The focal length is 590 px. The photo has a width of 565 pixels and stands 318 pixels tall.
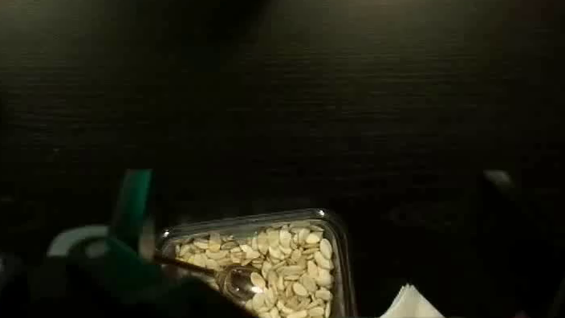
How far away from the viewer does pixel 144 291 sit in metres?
0.10

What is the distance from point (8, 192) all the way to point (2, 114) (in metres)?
0.08

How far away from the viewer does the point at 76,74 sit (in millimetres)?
568

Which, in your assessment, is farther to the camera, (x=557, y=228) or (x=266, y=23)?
(x=266, y=23)

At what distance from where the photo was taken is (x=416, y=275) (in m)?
0.62

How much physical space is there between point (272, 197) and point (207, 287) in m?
0.50

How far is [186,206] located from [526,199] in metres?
0.47

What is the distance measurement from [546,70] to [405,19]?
0.461 ft

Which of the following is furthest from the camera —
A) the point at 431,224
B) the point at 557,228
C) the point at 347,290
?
the point at 431,224

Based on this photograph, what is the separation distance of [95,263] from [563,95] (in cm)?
58.5

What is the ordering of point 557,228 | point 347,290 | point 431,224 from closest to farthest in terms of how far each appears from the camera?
point 557,228
point 347,290
point 431,224

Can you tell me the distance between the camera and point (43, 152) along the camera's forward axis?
0.58m

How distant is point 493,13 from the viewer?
58.9 cm

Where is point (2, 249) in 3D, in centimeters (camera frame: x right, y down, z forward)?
(-29.3, 9.6, 58.8)

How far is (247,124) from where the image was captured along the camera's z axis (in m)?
0.59

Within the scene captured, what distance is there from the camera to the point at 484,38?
591 millimetres

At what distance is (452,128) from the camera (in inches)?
23.65

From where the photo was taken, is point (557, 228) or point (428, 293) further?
point (428, 293)

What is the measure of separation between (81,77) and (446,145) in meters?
0.37

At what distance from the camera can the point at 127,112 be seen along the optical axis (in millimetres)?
577

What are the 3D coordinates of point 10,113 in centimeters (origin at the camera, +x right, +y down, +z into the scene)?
(-27.7, -4.6, 56.9)

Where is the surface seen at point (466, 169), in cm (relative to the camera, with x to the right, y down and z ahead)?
(17.6, 1.0, 60.7)
